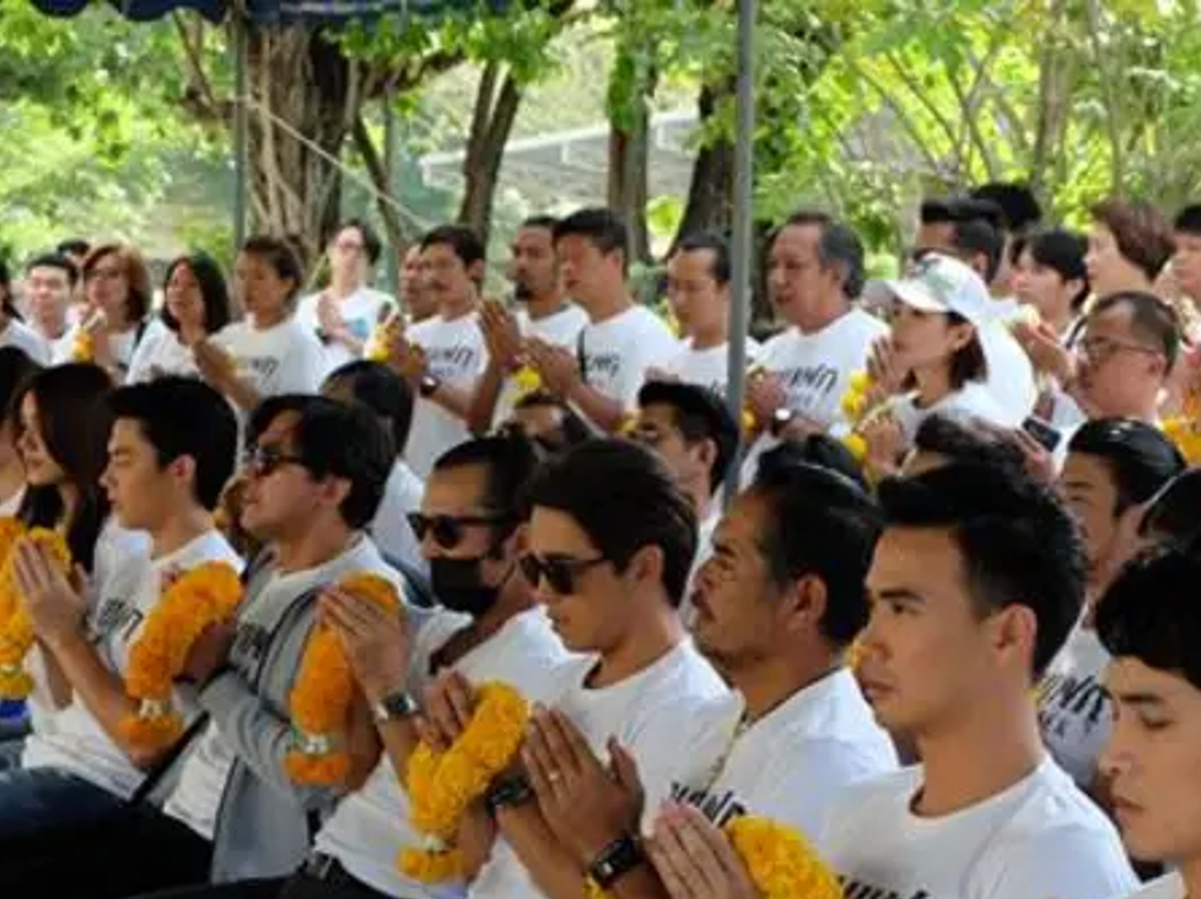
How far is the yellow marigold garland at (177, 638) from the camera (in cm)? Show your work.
Edge pixels: (213, 560), (133, 744)
Actual size ≈ 31.1 cm
Apparent size = √((213 − 133)² + (744 − 560)²) = 201 px
Focal length ≈ 2970 px
Depth = focal length × actual size ÷ apparent size = 2970 × 31.1 ÷ 201 = 459.5 cm
